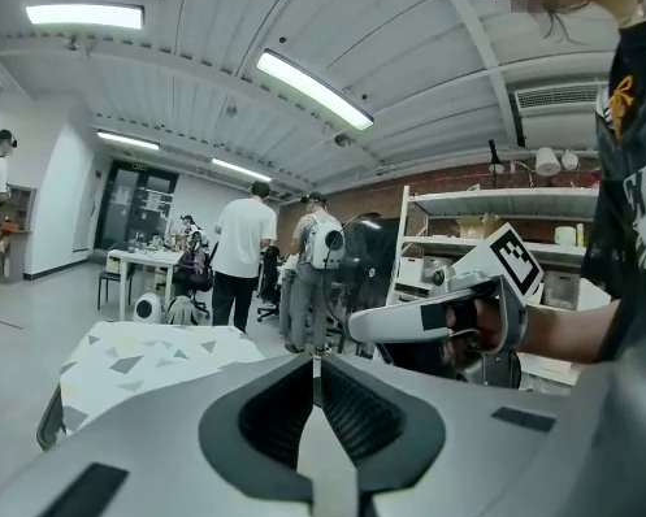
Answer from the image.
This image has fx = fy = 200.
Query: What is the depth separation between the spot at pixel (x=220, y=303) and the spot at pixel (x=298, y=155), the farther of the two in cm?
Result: 197 centimeters.
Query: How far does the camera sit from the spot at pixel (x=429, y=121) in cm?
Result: 209 centimeters.
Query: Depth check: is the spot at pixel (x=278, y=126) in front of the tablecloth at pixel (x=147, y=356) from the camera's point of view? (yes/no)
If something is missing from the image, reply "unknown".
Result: No.
